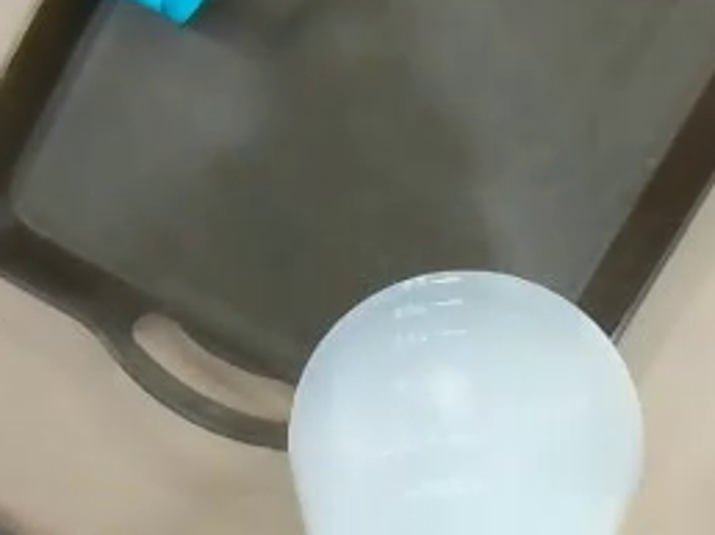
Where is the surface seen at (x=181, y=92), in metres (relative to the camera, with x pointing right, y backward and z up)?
(-0.077, -0.437, 0.078)

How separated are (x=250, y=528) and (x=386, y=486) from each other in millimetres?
313

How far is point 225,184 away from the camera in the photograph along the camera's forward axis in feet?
1.451

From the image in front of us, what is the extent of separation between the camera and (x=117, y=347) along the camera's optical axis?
0.421 metres

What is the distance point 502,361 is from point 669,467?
30.4 centimetres

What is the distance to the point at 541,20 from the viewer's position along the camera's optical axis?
1.423ft

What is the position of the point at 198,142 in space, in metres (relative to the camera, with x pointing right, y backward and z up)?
(-0.070, -0.440, 0.056)

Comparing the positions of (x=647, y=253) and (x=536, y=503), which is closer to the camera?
(x=536, y=503)

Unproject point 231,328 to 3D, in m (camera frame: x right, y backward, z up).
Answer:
(-0.057, -0.450, -0.027)

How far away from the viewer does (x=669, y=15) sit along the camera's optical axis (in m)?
0.433

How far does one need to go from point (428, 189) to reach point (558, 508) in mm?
286

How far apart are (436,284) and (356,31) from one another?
24.0 cm

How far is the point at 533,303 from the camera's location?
216mm

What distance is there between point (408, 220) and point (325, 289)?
0.048 meters

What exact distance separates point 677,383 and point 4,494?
330 mm

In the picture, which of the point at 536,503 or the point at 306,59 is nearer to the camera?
the point at 536,503

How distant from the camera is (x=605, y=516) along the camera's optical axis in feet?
0.592

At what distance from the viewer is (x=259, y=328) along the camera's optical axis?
45.0 cm

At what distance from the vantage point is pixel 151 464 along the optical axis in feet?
1.515

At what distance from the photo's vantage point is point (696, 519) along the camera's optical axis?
1.536 ft
